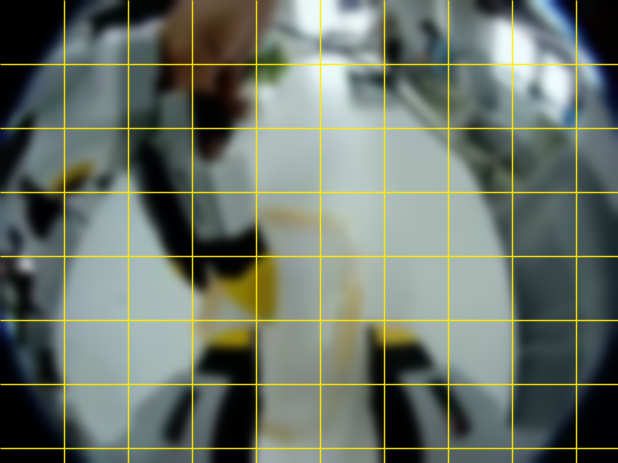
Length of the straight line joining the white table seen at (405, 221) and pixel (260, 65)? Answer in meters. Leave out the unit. 0.560
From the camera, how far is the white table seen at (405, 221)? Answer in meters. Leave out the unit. 0.242
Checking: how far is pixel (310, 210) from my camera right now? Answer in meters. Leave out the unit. 0.273
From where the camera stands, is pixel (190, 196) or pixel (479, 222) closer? pixel (190, 196)
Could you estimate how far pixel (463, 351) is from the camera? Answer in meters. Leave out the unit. 0.144
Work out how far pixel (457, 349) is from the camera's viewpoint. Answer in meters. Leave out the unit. 0.147
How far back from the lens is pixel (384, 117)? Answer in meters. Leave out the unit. 0.400
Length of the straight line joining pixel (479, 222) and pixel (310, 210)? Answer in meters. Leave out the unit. 0.246
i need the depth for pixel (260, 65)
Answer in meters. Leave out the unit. 0.420
